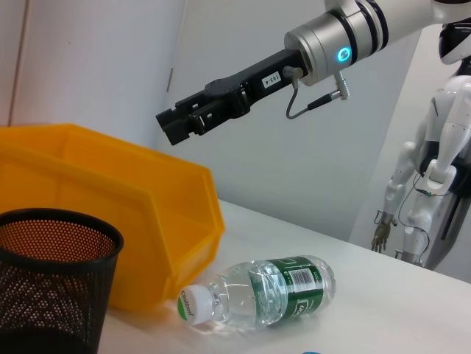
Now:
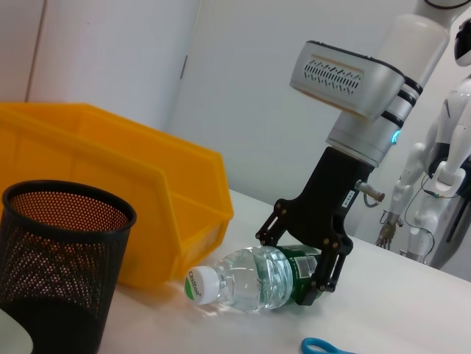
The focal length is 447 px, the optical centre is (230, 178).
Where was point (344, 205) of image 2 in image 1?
moved
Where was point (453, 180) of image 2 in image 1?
[445, 177]
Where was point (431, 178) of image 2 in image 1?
[423, 176]
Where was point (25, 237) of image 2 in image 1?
[9, 271]
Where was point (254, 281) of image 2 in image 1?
[250, 298]
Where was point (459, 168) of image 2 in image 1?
[450, 165]
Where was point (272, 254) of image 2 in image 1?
[266, 269]
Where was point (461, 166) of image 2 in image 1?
[452, 163]
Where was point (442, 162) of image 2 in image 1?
[433, 160]
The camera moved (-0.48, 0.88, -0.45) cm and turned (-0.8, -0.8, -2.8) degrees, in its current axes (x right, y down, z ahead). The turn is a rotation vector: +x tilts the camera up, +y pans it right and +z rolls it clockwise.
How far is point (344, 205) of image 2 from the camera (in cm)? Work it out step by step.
Match in image 1: it moved, so can't triangulate
Estimated depth ≈ 45.8 cm
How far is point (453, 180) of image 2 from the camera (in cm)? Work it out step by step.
Match in image 1: (445, 177)
Lens distortion: small
Corrected for the turn = (445, 177) rotated by (0.8, 0.8, 2.8) degrees = (453, 181)
Shift in y = 181 - 180 = 1 px, too small to triangulate
Estimated depth ≈ 171.7 cm
